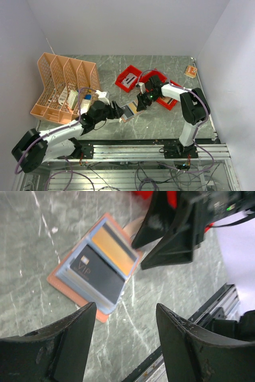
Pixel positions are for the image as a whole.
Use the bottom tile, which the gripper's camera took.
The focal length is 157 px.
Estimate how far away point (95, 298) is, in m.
0.221
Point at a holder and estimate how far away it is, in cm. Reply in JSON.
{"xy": [66, 284], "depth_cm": 21.0}
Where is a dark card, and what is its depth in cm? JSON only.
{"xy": [97, 272], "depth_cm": 22.6}
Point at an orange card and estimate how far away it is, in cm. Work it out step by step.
Location: (113, 248)
Edges: (96, 232), (131, 268)
Size in the image = √((131 - 96)² + (268 - 232)²) = 50 px
Real size ≈ 8.4 cm
Distance from the camera = focal length · real size / size in the image = 157 · 8.4 / 50 = 26.4 cm
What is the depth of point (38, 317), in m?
0.191
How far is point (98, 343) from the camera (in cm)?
23.7
